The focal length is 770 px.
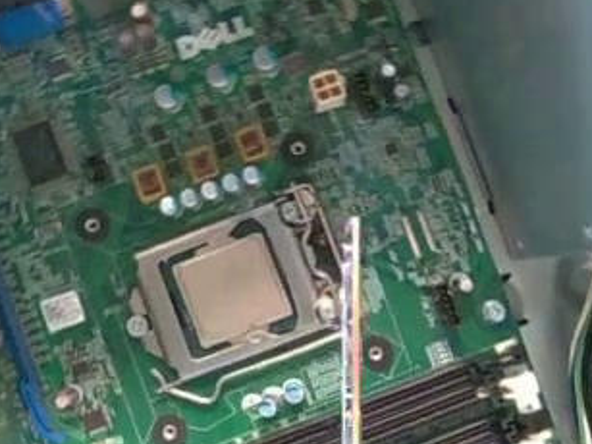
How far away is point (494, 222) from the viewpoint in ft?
0.900

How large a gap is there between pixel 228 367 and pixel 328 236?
5.6 cm

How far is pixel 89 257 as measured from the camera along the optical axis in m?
0.261

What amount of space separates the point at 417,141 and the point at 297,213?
0.160 feet

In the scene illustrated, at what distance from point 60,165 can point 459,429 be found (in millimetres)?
161

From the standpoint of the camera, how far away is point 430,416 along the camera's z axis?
0.831 feet

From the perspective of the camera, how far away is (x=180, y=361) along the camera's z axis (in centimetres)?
25.4

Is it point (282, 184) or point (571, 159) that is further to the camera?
point (282, 184)

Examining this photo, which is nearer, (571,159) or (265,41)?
(571,159)

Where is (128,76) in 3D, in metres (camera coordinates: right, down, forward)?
(-0.058, -0.050, 0.267)

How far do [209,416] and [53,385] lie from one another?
54mm

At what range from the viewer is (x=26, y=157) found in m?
0.262

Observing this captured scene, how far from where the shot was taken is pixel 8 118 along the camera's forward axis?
0.265 m

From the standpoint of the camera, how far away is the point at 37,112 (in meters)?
0.265

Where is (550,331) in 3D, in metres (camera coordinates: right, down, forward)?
(0.092, 0.039, 0.273)

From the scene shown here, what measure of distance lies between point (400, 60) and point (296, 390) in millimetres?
119

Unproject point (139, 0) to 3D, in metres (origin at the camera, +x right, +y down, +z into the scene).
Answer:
(-0.053, -0.075, 0.266)

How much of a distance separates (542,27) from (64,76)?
0.527 feet

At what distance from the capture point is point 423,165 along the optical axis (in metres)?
0.266

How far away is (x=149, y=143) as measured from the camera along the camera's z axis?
0.869ft

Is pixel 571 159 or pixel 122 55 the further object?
pixel 122 55
